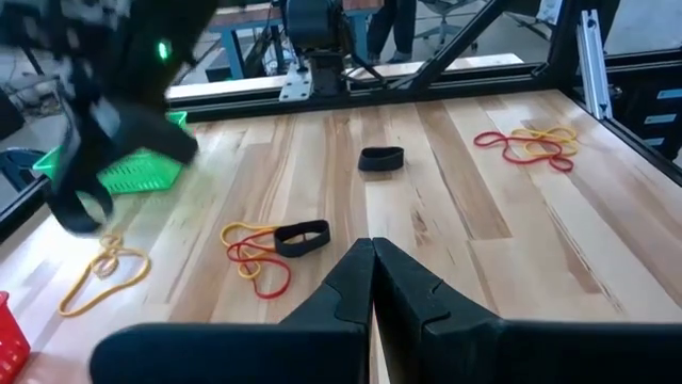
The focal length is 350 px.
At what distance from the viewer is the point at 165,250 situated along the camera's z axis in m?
0.349

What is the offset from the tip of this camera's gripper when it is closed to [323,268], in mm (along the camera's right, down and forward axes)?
(-28, 47, 200)

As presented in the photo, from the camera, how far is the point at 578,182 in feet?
1.193

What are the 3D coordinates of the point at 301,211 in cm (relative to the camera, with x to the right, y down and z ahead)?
(-4.6, 1.8, 37.5)

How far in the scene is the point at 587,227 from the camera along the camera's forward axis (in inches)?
12.40

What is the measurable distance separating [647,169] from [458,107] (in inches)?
9.57

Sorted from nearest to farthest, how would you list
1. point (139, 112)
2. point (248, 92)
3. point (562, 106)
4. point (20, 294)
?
point (139, 112) < point (20, 294) < point (562, 106) < point (248, 92)

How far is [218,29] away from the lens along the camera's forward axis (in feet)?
4.782

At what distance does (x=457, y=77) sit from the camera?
22.55 inches

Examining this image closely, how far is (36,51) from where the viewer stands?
8.00 inches

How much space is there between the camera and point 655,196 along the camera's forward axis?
0.336 meters

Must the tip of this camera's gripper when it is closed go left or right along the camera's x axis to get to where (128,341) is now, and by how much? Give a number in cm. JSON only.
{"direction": "left", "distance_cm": 3.2}

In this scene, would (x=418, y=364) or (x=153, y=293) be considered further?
(x=153, y=293)

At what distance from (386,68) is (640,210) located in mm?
469

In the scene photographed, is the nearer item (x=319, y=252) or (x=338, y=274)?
(x=338, y=274)

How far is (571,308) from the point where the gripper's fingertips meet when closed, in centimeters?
22.7

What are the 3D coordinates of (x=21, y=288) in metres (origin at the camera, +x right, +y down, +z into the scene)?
(-0.307, 0.089, 0.326)

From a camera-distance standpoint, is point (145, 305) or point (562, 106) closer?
point (145, 305)

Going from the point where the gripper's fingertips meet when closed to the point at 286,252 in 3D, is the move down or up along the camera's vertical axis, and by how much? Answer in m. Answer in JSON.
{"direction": "down", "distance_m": 0.034}

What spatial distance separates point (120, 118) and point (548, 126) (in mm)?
481

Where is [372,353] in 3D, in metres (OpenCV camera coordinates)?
(0.021, 0.113, 0.245)

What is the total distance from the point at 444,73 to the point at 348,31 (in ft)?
0.604

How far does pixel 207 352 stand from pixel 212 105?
0.615 m

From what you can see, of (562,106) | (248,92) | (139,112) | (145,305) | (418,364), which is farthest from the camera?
(248,92)

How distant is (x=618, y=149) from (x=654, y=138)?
0.275 metres

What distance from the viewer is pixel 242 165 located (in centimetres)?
45.9

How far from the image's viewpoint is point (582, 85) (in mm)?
525
